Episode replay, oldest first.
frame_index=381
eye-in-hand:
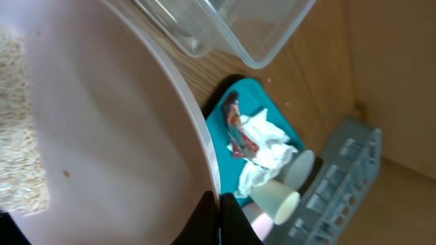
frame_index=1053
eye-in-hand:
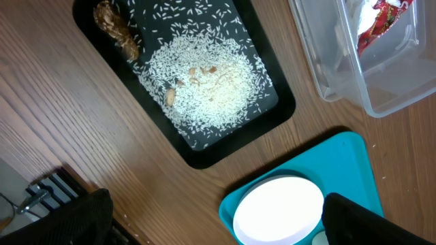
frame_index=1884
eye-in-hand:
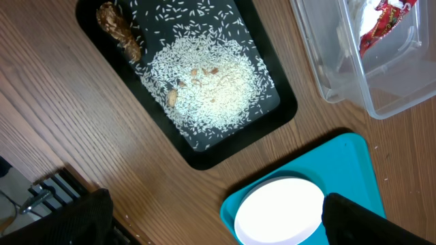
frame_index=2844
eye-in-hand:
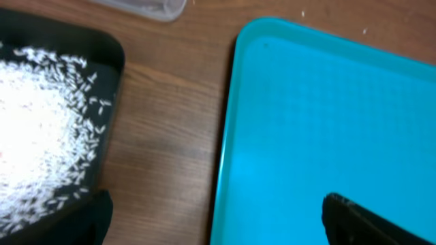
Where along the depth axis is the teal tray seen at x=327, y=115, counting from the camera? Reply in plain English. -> It's 255 millimeters away.
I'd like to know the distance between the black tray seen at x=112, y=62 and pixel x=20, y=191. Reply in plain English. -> Around 127 millimeters, point to point.
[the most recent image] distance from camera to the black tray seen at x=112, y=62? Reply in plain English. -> Somewhere near 204 millimeters.
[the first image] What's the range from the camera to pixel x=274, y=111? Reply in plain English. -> Pixel x=274, y=111 sits about 409 millimeters away.
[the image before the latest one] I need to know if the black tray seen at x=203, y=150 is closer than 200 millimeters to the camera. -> No.
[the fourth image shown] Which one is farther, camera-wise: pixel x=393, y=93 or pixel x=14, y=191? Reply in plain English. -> Pixel x=393, y=93 is the farther one.
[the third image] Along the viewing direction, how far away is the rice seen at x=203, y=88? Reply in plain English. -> The depth is 328 millimeters.
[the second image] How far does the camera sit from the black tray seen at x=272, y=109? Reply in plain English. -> The black tray seen at x=272, y=109 sits about 363 millimeters away.
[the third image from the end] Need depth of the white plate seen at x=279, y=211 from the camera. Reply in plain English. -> Estimated at 451 millimeters.
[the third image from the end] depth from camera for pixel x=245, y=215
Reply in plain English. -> It's 432 millimeters away.
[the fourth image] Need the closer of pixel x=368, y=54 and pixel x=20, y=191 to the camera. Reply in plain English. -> Pixel x=20, y=191 is closer to the camera.
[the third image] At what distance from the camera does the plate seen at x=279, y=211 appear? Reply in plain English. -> The plate seen at x=279, y=211 sits about 449 millimeters away.
